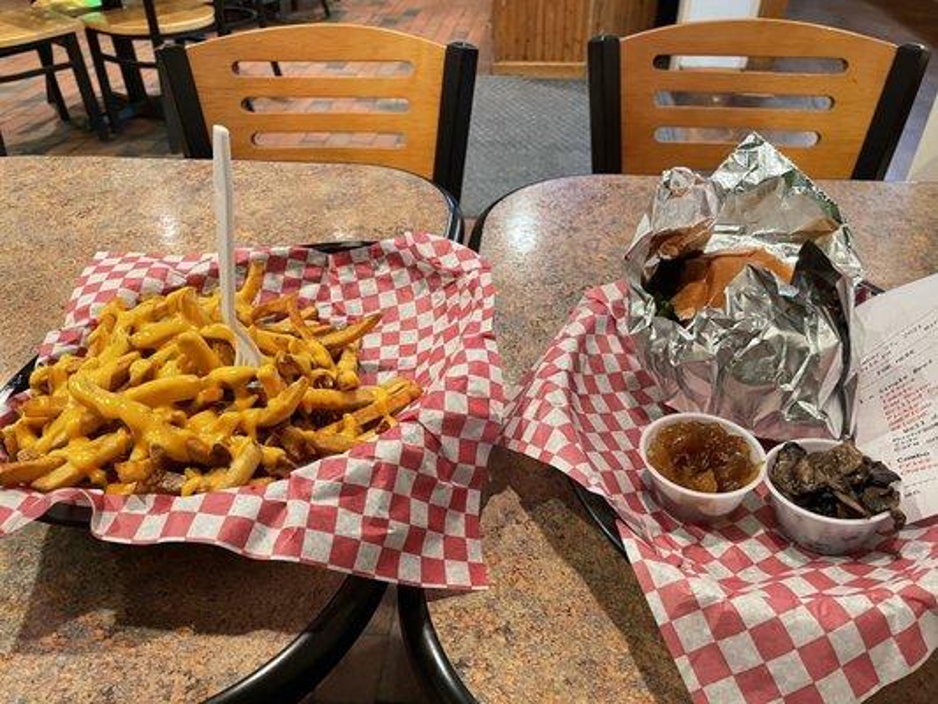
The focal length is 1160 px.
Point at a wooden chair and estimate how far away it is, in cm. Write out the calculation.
Position in the image: (828, 111)
Edges: (592, 97), (916, 90)
Apparent span = √((916 − 592)² + (97 − 90)²) = 324 px
True span ≈ 35.5 cm
Depth = focal length × true span / apparent span = 1160 × 35.5 / 324 = 127.1 cm
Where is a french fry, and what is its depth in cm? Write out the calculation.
Position in the image: (166, 391)
Edges: (124, 395), (201, 386)
Apparent span = √((201 − 124)² + (395 − 386)²) = 78 px
True span ≈ 5.0 cm
Depth = focal length × true span / apparent span = 1160 × 5.0 / 78 = 74.4 cm
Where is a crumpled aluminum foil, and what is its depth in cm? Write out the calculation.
Position in the image: (761, 314)
Edges: (722, 166), (778, 437)
Apparent span = √((778 − 722)² + (437 − 166)²) = 277 px
True span ≈ 19.1 cm
Depth = focal length × true span / apparent span = 1160 × 19.1 / 277 = 80.0 cm
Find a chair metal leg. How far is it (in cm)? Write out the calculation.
Position in the image: (85, 87)
Edges: (67, 36), (102, 139)
Apparent span = √((102 − 67)² + (139 − 36)²) = 109 px
True span ≈ 26.9 cm
Depth = focal length × true span / apparent span = 1160 × 26.9 / 109 = 286.3 cm
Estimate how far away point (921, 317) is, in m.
0.844
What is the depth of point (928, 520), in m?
0.723
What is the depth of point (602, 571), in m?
0.725
